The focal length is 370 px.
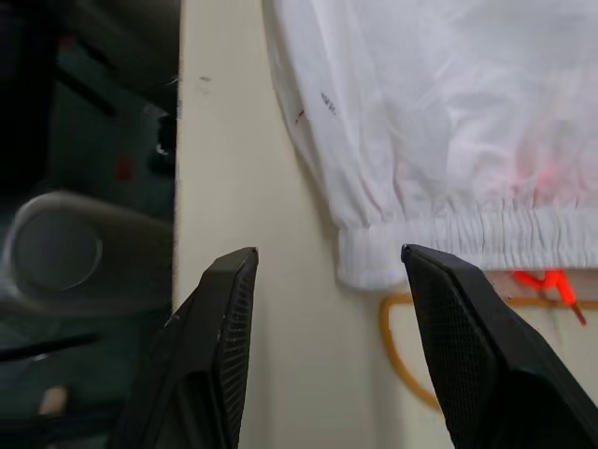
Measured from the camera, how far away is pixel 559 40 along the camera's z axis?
168 millimetres

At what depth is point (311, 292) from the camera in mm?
148

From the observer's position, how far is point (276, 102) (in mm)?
160

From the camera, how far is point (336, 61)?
6.15 inches

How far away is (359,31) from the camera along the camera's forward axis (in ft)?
0.52

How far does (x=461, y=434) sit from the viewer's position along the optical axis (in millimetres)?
70

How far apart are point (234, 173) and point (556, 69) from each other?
152mm

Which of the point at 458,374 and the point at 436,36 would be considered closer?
the point at 458,374

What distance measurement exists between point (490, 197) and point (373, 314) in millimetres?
66

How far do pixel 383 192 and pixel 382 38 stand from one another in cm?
6.8

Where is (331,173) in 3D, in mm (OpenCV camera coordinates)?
(14, -20, 151)

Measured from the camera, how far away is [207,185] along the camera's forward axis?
0.498ft

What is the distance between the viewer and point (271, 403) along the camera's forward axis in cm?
14.2

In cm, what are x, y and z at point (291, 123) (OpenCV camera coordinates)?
(-0.2, -4.2, 15.8)

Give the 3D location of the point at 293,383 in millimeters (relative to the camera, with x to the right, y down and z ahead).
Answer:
(-1, 63, 144)

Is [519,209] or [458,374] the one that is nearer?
[458,374]

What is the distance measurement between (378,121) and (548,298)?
10.8cm

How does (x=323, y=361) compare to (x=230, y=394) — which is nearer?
(x=230, y=394)

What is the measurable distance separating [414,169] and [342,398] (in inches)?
3.81

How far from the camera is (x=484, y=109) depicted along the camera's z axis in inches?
6.11
